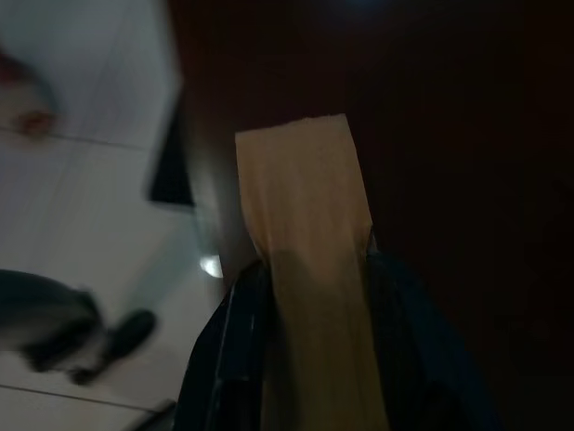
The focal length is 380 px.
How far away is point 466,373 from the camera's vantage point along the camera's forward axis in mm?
67

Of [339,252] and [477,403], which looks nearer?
[477,403]

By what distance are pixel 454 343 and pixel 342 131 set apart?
6.8cm

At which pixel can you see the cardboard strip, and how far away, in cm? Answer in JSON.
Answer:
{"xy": [305, 227], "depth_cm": 10.5}

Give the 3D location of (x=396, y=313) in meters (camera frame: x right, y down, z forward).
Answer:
(0.023, 0.021, 0.080)

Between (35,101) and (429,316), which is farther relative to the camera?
(35,101)

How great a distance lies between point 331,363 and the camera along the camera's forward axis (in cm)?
9.5

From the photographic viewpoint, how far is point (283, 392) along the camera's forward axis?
0.094 meters

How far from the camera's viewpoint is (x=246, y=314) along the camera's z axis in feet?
0.261

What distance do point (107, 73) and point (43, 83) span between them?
15.7cm

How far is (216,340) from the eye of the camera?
0.075 meters

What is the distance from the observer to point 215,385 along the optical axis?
6.7 cm

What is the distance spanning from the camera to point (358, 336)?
3.80 inches

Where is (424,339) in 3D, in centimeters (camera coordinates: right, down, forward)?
(2.6, 2.4, 7.1)

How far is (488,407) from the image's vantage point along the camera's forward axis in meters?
0.062

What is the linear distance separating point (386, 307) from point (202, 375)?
0.042 m

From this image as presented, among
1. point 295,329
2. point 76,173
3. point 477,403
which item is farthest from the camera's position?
point 76,173

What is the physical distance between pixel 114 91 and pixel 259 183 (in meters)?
0.974
